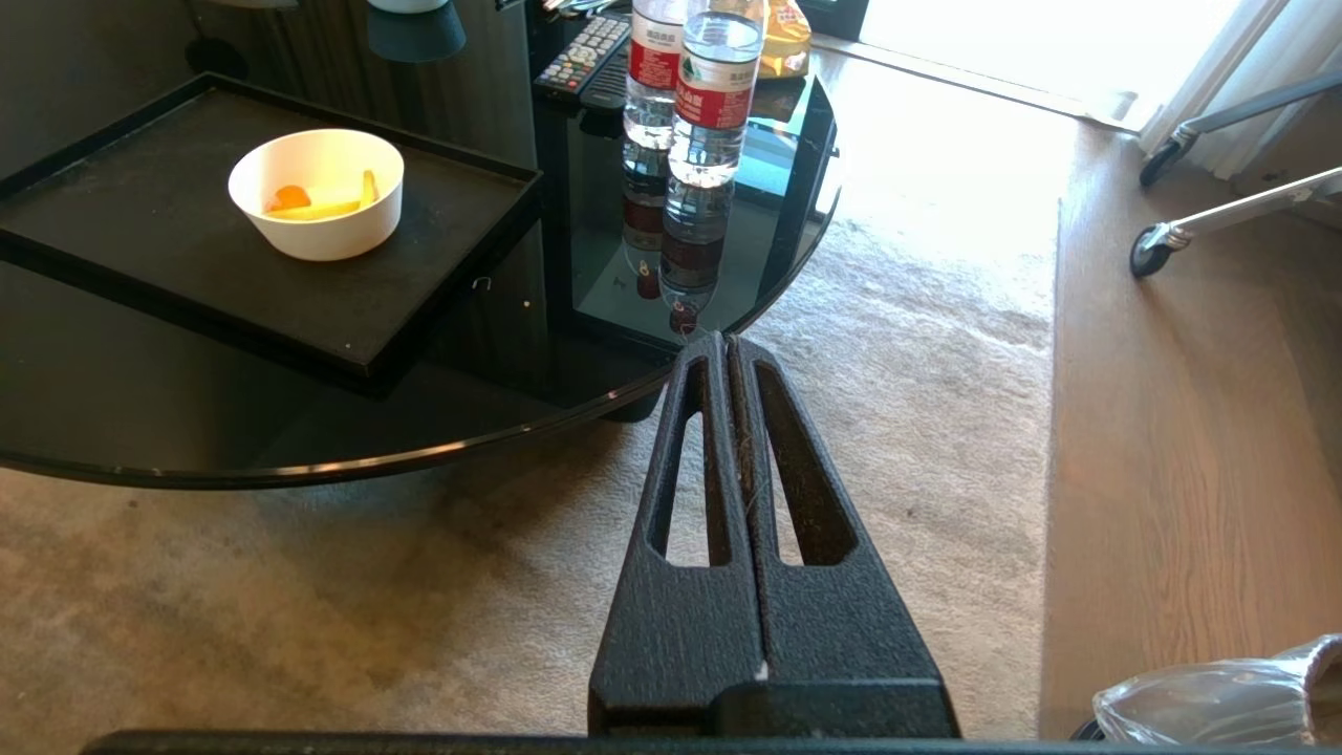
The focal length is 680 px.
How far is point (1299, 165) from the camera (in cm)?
146.6
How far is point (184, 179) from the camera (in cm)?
55.0
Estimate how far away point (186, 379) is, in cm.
43.3
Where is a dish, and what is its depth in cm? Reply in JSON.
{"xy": [318, 194], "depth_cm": 53.9}
